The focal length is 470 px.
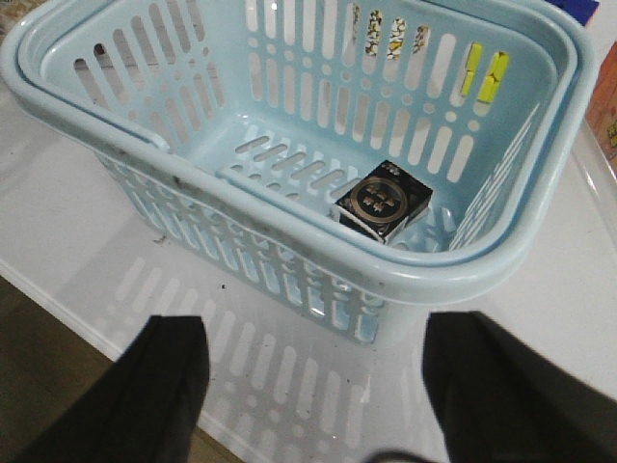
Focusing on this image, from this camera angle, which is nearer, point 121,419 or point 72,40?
point 121,419

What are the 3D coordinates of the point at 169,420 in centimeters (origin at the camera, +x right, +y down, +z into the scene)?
(-2.3, 3.4, 8.1)

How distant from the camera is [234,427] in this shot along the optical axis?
33.8cm

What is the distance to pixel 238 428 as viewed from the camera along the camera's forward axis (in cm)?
33.8

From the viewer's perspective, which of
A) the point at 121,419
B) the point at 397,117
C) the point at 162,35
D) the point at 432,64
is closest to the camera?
the point at 121,419

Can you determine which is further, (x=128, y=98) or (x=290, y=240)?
(x=128, y=98)

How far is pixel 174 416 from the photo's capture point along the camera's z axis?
84 mm

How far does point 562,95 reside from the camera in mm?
257

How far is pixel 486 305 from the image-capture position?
0.39 meters

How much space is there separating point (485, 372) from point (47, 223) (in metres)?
0.44

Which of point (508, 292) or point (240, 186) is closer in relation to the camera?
point (240, 186)

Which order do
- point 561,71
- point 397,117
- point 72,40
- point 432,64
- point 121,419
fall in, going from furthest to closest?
point 397,117, point 432,64, point 72,40, point 561,71, point 121,419

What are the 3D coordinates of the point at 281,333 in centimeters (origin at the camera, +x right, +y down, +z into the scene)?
(-1.9, 8.9, 37.5)

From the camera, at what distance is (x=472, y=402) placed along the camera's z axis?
3.28 inches

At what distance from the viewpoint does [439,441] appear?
1.091ft

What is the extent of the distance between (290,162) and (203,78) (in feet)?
0.36

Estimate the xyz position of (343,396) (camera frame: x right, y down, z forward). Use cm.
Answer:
(2.8, 12.9, 34.9)

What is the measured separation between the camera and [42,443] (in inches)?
2.85

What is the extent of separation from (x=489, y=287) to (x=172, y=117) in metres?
0.31

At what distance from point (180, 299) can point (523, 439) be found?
34.7 cm

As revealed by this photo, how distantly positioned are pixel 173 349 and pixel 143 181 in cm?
24.7

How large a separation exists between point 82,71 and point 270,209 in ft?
0.77

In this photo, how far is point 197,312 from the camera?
0.39 meters
